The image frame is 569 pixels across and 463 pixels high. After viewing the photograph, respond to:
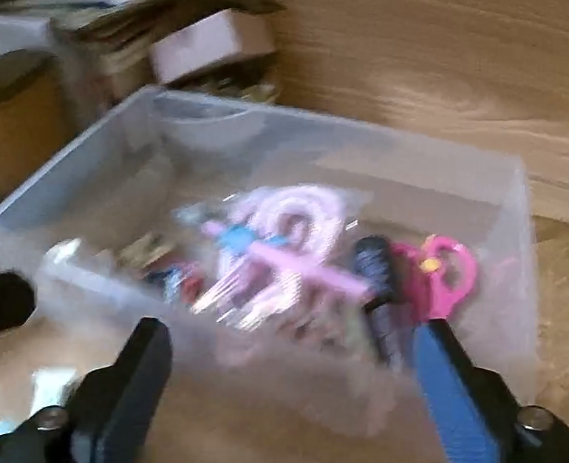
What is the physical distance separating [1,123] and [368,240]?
0.797 feet

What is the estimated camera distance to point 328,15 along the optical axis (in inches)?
13.03

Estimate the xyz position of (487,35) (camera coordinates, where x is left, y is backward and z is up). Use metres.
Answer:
(-0.150, -0.291, 0.144)

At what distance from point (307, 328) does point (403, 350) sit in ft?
0.158

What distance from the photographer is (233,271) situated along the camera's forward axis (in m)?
0.235

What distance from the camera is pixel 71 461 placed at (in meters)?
0.066

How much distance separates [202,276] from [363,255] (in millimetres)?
96

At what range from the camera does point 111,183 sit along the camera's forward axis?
11.52 inches

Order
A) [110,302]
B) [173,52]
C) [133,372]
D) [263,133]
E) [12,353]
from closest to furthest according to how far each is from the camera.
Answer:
[133,372] → [110,302] → [12,353] → [263,133] → [173,52]

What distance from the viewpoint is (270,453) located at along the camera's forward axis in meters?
0.195

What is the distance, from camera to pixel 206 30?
0.303m

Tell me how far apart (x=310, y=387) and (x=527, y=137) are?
0.918 feet

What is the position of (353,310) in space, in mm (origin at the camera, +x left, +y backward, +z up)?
(-34, -220, -39)

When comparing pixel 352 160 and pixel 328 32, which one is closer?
pixel 352 160

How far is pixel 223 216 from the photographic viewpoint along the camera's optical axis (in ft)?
0.983

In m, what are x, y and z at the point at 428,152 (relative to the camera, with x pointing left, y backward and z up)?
(-0.084, -0.254, 0.046)

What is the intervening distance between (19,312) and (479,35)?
0.331 metres

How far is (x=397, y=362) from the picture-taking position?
0.205m

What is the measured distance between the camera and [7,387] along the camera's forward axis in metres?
0.213

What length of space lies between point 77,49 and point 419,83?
26.5cm

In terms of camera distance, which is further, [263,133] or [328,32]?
[328,32]

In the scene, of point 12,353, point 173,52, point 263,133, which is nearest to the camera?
point 12,353
